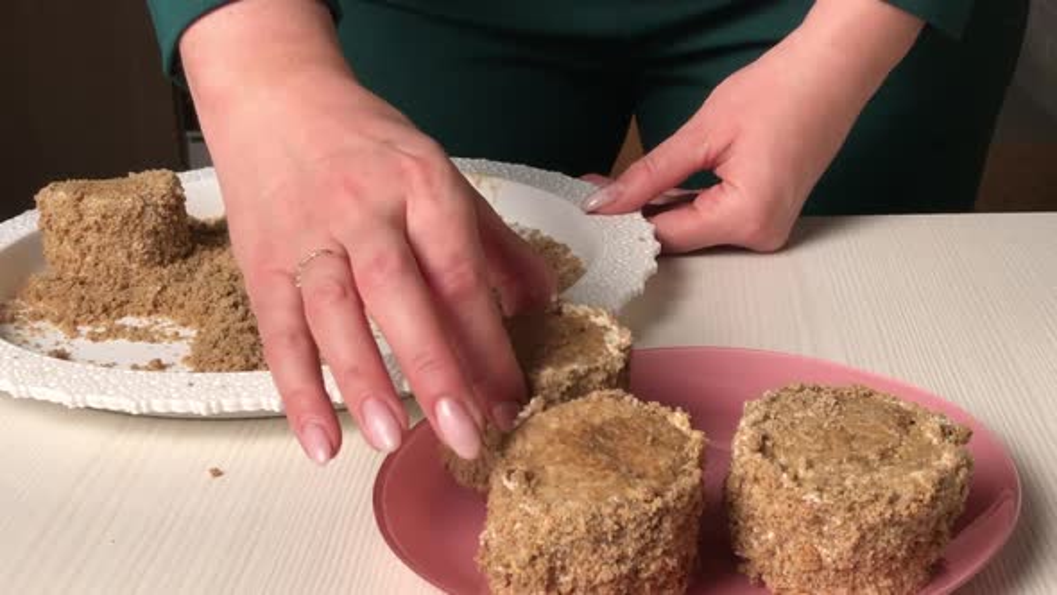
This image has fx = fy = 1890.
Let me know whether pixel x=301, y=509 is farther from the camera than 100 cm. no
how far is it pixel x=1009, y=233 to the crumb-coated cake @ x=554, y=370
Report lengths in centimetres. 27.7 cm
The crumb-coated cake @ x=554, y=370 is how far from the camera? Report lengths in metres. 0.576 m
